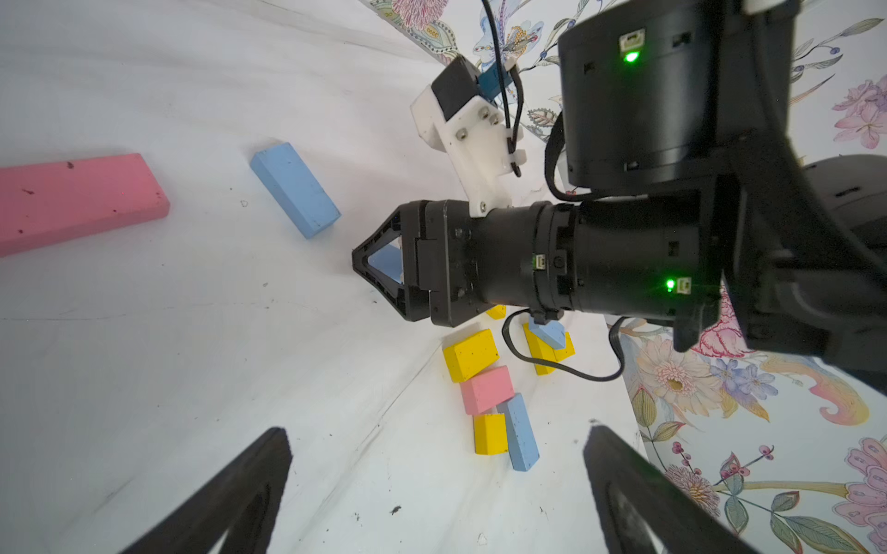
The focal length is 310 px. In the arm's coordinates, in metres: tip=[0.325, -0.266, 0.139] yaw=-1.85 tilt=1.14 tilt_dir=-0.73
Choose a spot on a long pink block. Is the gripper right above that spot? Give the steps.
Long pink block: at (72, 201)
Where the gripper would land: (285, 447)
Offset right in the image ≈ -0.119 m
Offset up in the image ≈ 0.091 m
Image right, in the arm's axes = (cos(yaw), sin(yaw)) = (cos(-1.85), sin(-1.85)) = (-0.276, -0.961)
Image up, in the arm's axes = (-sin(yaw), cos(yaw)) = (0.961, -0.276)
Move = offset right × image right + offset up × image up = -0.119 × (-0.276, -0.961) + 0.091 × (0.961, -0.276) = (0.120, 0.089) m
Target = tip + move = (0.325, -0.266) + (0.120, 0.089) = (0.445, -0.177) m
Length of the move = √(0.120² + 0.089²) = 0.149 m
Lined up (within 0.02 m)? 0.149 ≥ 0.02, so no
